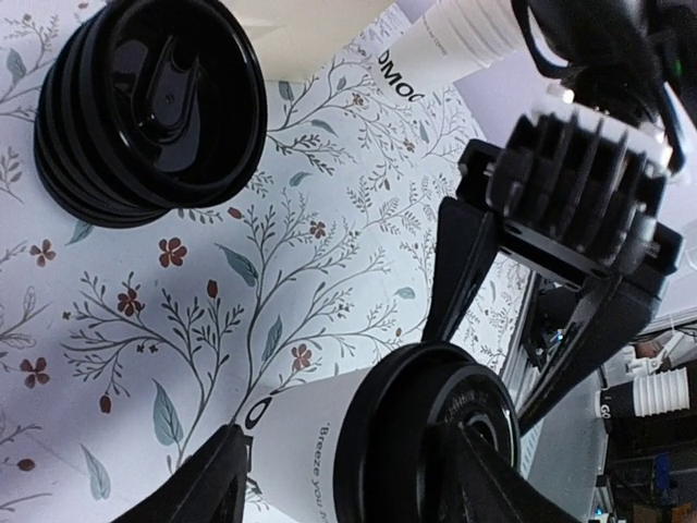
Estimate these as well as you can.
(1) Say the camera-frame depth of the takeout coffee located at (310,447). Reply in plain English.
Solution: The camera is separated from the takeout coffee located at (310,447) by 11.3 cm.
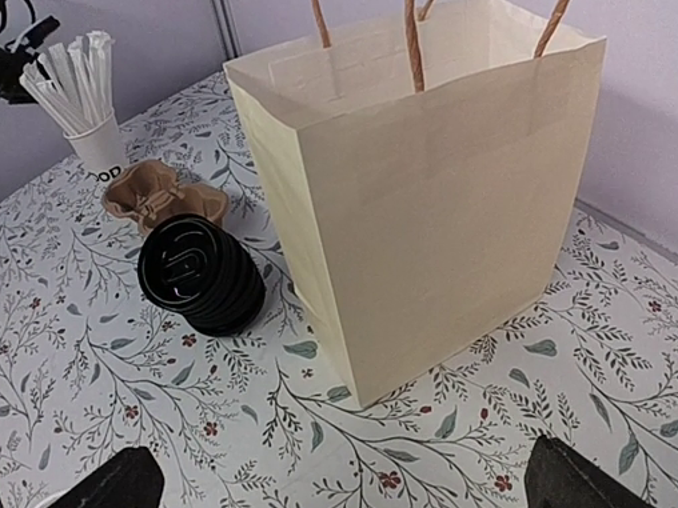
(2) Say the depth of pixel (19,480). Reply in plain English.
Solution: The camera is separated from pixel (19,480) by 34.3 cm.
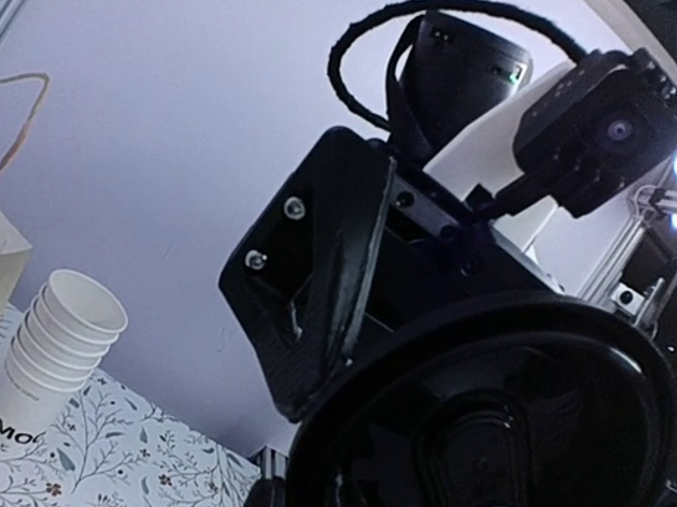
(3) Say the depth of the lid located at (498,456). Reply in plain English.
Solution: The camera is separated from the lid located at (498,456) by 9.4 cm.
